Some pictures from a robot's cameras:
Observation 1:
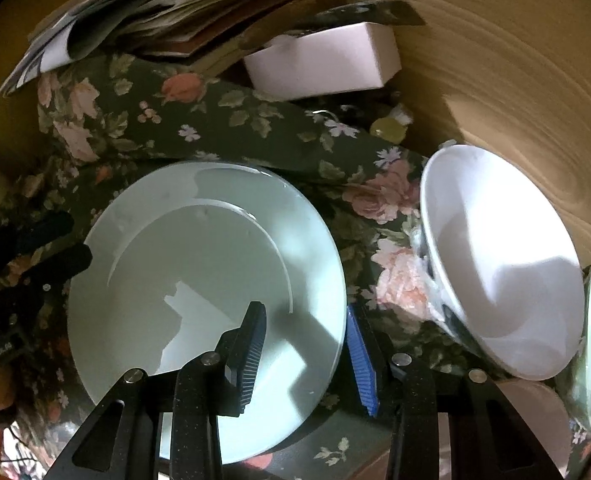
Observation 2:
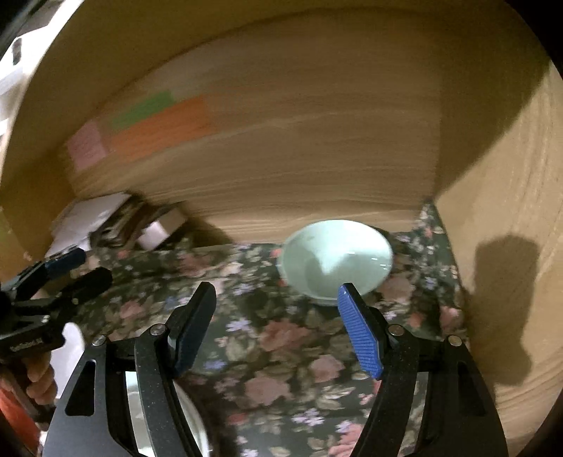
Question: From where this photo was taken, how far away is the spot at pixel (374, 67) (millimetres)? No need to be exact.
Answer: 179 millimeters from the camera.

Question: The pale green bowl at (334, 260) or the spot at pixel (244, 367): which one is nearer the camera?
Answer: Looks like the spot at pixel (244, 367).

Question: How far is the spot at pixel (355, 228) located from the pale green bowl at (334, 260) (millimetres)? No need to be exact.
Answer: Around 56 millimeters.

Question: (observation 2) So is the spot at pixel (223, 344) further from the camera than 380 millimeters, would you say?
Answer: No.

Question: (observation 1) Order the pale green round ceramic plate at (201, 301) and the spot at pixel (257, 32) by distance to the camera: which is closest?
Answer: The spot at pixel (257, 32) is closest.

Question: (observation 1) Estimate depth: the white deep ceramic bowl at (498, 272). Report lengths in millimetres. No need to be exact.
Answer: Maybe 137 millimeters.

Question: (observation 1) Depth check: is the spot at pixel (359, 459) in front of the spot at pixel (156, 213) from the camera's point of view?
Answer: Yes.

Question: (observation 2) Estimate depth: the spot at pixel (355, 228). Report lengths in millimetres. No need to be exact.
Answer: 294 millimeters, roughly.

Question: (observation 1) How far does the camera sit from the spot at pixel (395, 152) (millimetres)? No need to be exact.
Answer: Depth: 121 millimeters.

